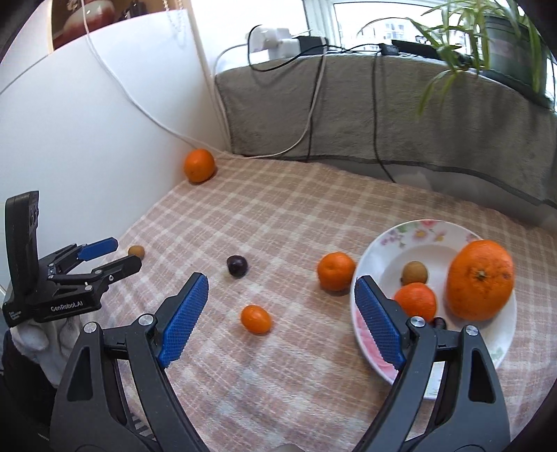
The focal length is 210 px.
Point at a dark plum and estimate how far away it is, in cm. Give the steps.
Location: (237, 266)
Edges: (234, 254), (241, 277)
Span in pixels = √((241 - 234)² + (277 - 254)²) = 24 px
Physical span ≈ 2.7 cm
Depth = focal length × physical span / span in pixels = 210 × 2.7 / 24 = 23.6 cm
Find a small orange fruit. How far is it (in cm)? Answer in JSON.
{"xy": [256, 319], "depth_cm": 16.8}
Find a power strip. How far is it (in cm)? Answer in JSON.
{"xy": [274, 38], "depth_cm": 27.1}
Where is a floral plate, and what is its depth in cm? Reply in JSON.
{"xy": [393, 239], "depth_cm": 19.1}
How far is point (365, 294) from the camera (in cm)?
9.8
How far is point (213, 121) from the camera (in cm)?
44.4
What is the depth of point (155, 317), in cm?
7.0
